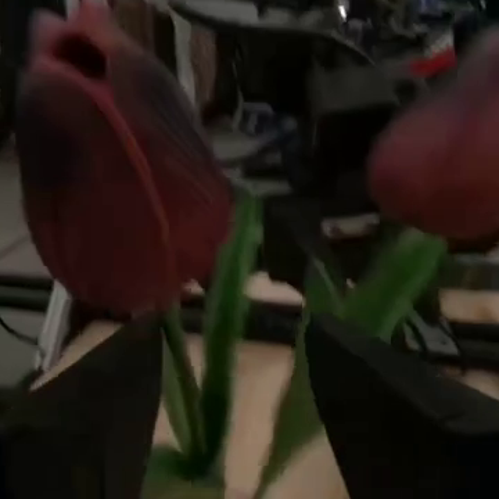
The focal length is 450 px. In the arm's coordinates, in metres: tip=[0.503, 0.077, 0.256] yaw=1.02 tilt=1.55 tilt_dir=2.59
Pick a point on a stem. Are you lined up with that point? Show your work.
Stem: at (194, 402)
Spot straight below the gripper: below the image
Gap right in the image ≈ -0.012 m
Gap up in the image ≈ 0.012 m
Image right, in the arm's axes = (cos(yaw), sin(yaw)) = (cos(1.02), sin(1.02)) = (0.523, 0.852)
Image up, in the arm's axes = (-sin(yaw), cos(yaw)) = (-0.852, 0.523)
Move = gap right × image right + gap up × image up = -0.012 × (0.523, 0.852) + 0.012 × (-0.852, 0.523) = (-0.017, -0.004) m
New position = tip + move = (0.503, 0.077) + (-0.017, -0.004) = (0.486, 0.073) m
Distance to move = √((-0.017)² + (-0.004)²) = 0.017 m
Lined up (within 0.02 m)? 0.017 < 0.02, so yes
